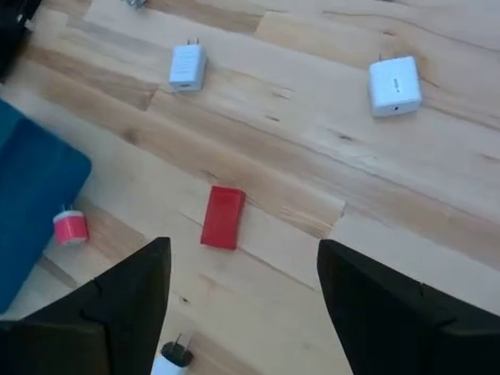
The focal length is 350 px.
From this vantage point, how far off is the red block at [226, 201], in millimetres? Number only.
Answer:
357
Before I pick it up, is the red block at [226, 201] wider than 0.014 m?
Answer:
yes
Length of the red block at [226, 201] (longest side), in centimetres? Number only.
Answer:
6.1
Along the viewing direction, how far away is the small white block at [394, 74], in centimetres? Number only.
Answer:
31.5
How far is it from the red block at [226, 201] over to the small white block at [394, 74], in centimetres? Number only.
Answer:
19.8
